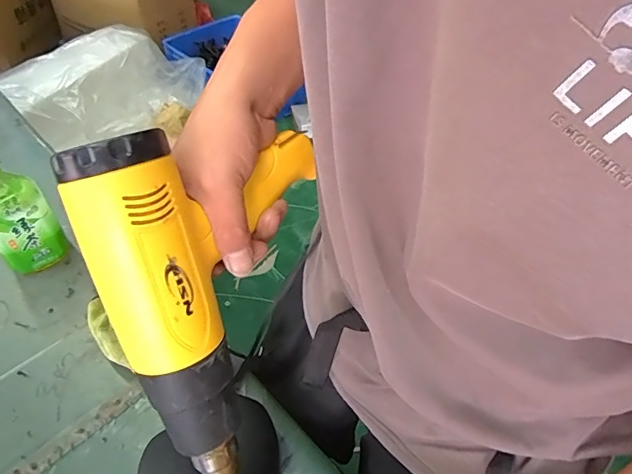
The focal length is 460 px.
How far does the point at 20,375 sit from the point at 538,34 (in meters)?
0.727

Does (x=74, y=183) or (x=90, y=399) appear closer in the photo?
(x=74, y=183)

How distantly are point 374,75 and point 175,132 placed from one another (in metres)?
1.417

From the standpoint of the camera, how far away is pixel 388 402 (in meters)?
0.410

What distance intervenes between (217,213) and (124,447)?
0.427 meters

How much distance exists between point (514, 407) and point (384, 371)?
0.089m

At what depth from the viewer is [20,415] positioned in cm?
58.6

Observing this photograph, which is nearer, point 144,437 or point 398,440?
point 398,440

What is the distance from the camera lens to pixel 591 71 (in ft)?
0.458

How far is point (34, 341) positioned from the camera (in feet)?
2.143

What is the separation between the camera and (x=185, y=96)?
1893 mm

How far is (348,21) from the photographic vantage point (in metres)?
0.204

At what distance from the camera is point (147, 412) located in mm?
594

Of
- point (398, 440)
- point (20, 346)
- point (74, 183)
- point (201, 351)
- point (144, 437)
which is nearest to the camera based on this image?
point (74, 183)

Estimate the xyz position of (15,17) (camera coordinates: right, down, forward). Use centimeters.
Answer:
(-156.4, -114.1, 226.1)

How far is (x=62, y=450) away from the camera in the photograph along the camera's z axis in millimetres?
558

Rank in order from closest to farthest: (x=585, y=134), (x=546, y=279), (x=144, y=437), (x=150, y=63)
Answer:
(x=585, y=134) < (x=546, y=279) < (x=144, y=437) < (x=150, y=63)

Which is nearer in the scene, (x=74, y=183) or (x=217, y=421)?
(x=74, y=183)

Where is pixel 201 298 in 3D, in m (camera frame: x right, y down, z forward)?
(-0.075, 0.041, 0.295)

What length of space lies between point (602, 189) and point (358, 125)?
0.109m

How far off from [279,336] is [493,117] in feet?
1.762

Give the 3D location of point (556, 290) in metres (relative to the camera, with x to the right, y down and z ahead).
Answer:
(0.093, 0.021, 0.187)

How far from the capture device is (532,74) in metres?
0.149
